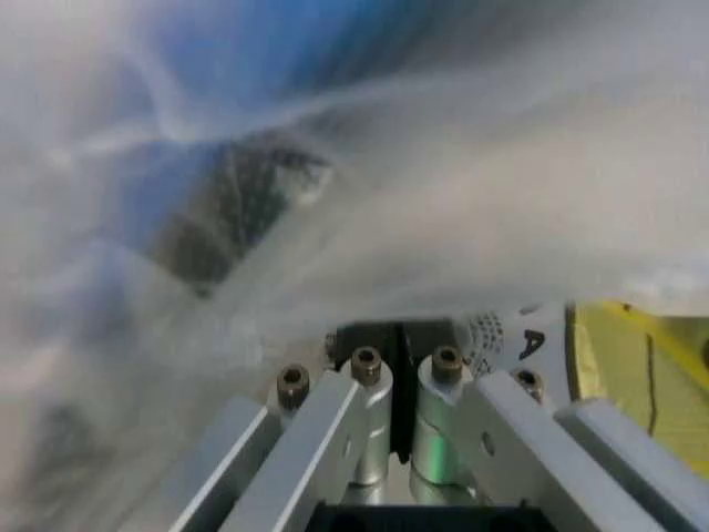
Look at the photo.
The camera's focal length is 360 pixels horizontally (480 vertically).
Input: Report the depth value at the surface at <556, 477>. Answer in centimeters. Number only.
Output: 5.8
